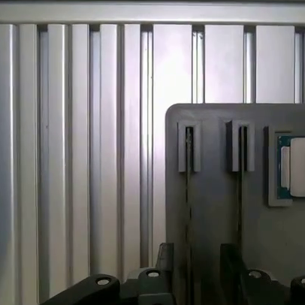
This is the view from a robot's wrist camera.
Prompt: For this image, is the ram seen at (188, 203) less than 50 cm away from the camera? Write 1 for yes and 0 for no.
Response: 1

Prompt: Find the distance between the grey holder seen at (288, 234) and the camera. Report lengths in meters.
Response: 0.212

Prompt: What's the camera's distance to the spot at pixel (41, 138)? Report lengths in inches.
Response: 9.3

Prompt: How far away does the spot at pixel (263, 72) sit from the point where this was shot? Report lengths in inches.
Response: 8.8

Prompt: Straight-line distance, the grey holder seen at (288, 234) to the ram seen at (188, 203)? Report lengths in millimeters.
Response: 79

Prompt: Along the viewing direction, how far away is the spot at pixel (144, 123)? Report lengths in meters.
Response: 0.230

